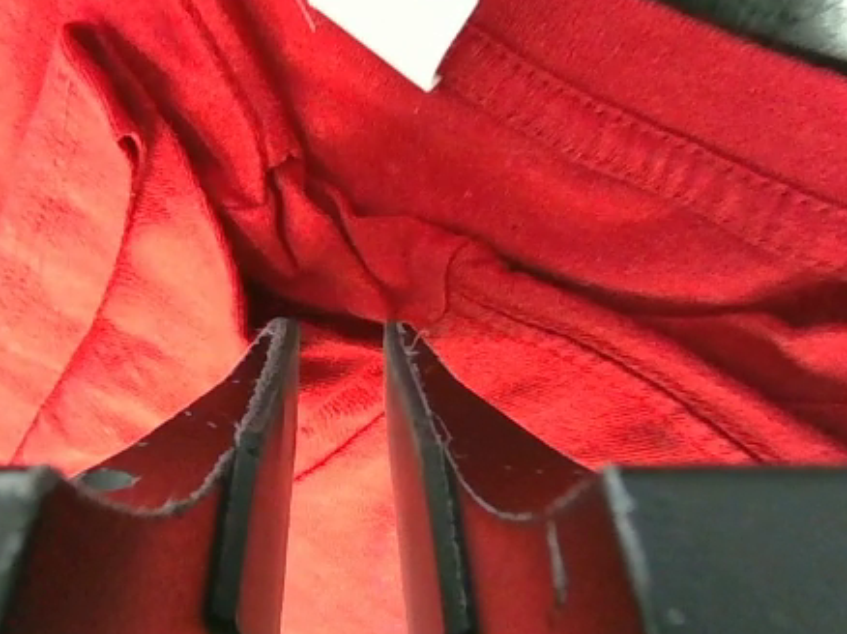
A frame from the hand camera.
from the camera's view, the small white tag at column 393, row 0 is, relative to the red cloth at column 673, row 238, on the left.
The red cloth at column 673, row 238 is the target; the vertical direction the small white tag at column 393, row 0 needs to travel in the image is down.
